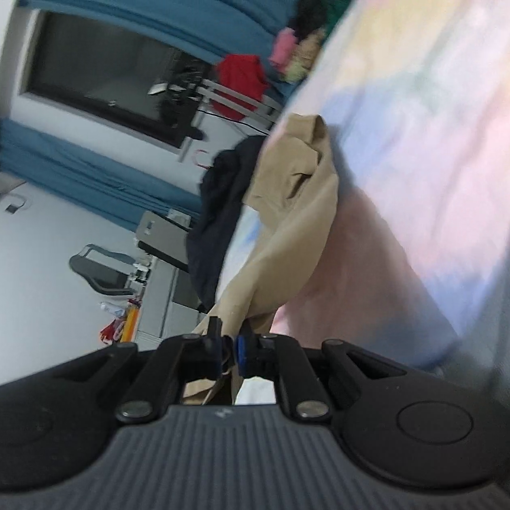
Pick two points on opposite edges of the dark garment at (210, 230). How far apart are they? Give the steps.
True span ≈ 48.8 cm
Opposite edges: (193, 288), (238, 142)
Span in the image = √((238 − 193)² + (288 − 142)²) = 153 px
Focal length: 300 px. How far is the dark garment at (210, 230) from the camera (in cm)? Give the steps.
Distance = focal length × true span / span in the image = 300 × 48.8 / 153 = 95.7 cm
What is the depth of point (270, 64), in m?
1.456
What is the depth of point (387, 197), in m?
0.358
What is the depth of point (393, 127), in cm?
38.2
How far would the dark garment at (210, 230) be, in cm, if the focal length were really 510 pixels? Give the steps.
Distance = focal length × true span / span in the image = 510 × 48.8 / 153 = 162.7 cm
